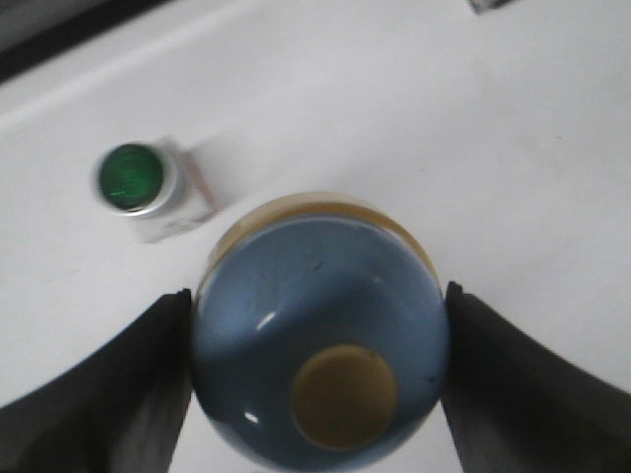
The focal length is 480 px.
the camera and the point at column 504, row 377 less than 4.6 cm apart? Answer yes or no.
No
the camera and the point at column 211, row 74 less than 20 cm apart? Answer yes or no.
No
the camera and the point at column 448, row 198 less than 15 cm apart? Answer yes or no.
No
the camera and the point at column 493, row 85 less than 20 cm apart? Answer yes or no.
No
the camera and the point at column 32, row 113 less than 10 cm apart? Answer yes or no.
No
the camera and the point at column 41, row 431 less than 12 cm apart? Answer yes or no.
Yes
